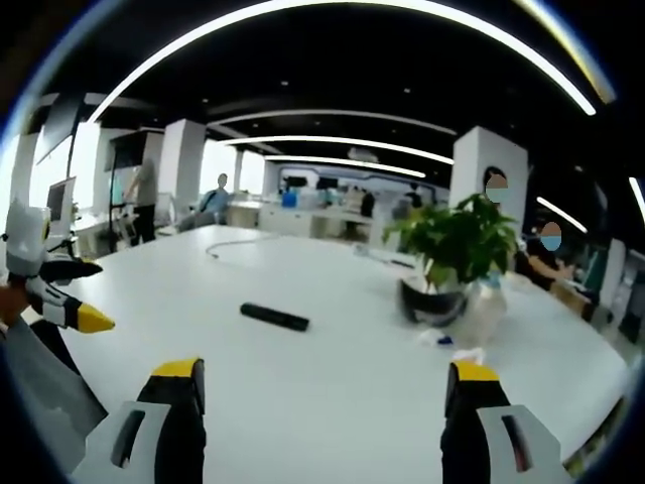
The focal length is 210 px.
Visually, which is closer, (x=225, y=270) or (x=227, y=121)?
(x=225, y=270)

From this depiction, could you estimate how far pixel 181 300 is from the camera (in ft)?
1.331

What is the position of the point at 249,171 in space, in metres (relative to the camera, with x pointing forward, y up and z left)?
(4.662, 2.190, 1.805)

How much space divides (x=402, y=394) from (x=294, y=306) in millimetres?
301

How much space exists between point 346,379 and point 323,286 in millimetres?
333

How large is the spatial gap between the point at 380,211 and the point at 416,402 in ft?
10.982

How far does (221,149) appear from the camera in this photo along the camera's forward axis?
4.184 m

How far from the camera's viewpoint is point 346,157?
465.6 centimetres

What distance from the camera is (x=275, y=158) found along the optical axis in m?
4.731

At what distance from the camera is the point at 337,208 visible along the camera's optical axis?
12.097 feet

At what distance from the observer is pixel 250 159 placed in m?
4.626

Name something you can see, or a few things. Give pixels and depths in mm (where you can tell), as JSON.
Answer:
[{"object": "remote", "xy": [276, 318], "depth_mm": 401}, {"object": "potted green plant", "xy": [455, 257], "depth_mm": 422}, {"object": "clear bottle", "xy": [487, 303]}]

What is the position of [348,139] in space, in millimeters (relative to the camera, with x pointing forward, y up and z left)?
(4084, 2657, -537)

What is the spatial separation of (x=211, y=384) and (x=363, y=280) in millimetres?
535

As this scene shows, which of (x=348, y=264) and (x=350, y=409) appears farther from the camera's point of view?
(x=348, y=264)

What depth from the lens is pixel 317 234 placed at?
309.8 cm

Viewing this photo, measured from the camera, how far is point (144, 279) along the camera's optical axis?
0.456 meters

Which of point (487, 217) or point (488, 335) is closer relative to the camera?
point (488, 335)
